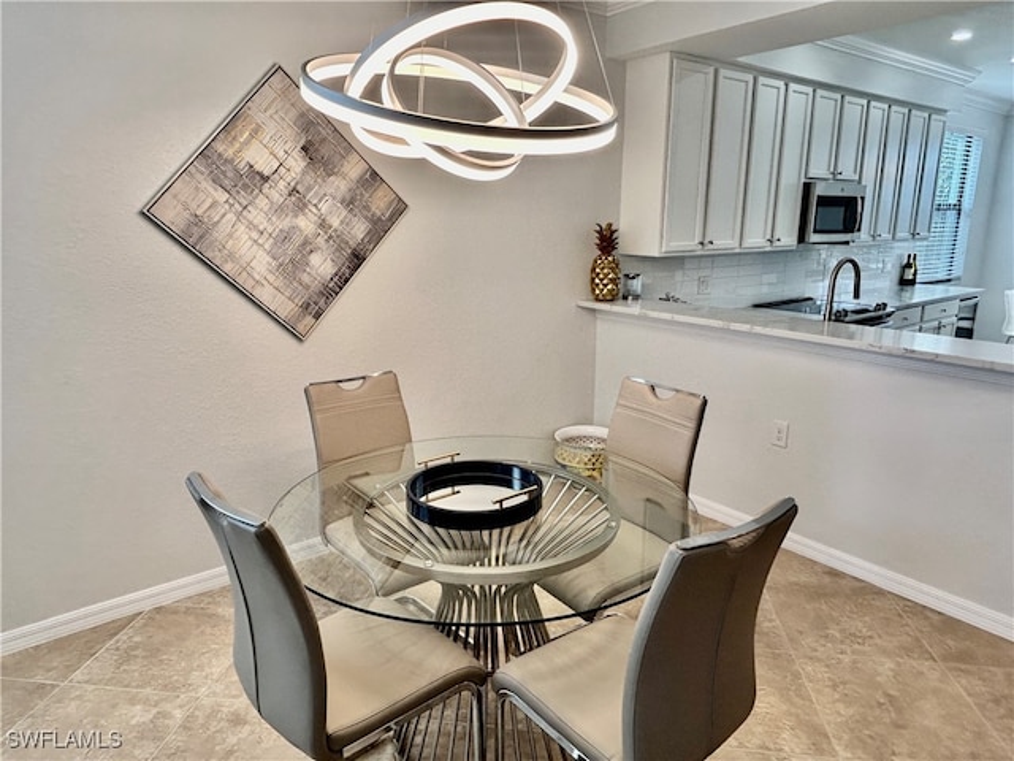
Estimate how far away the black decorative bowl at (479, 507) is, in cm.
185.7
